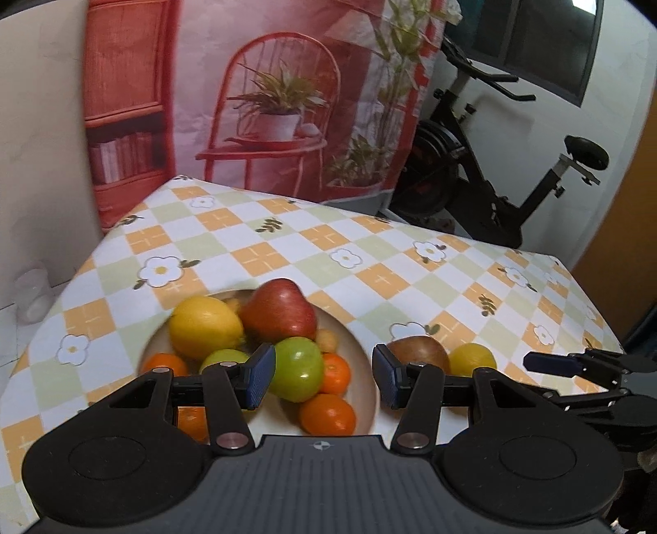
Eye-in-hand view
Which is closest to the camera between the point at (68, 351) and the point at (542, 87)?
Answer:
the point at (68, 351)
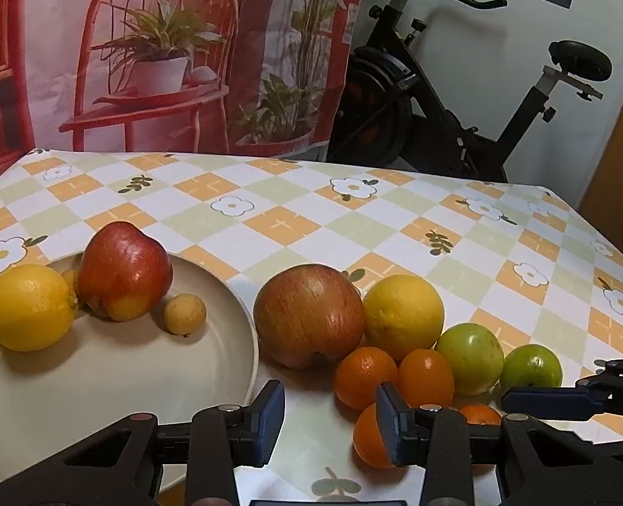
Which is closest to the camera between the point at (406, 177) and the point at (512, 0)?
Answer:
the point at (406, 177)
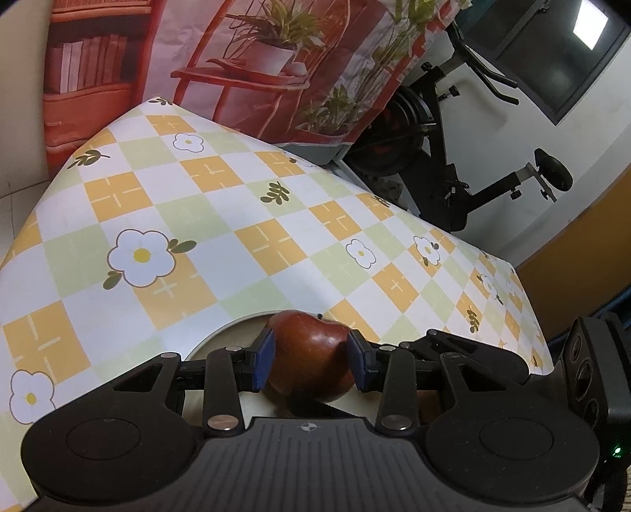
Which is closest to the camera between the point at (115, 394) and the point at (107, 82)?
Answer:
the point at (115, 394)
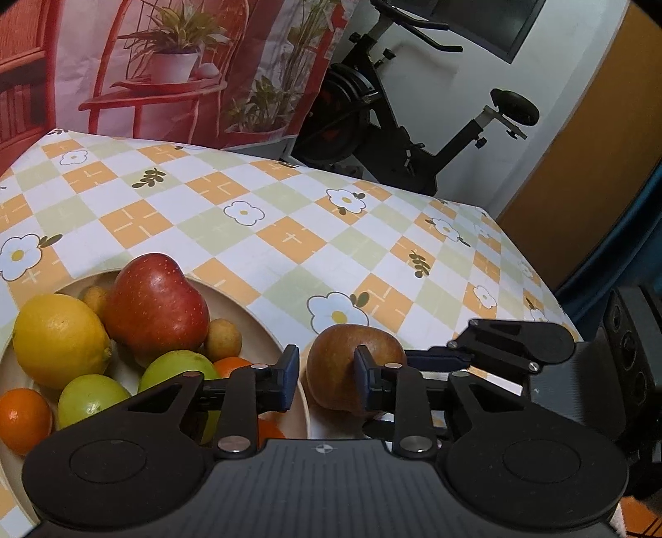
Which is closest to the camera between the point at (440, 128) and the point at (84, 236)?
Answer:
the point at (84, 236)
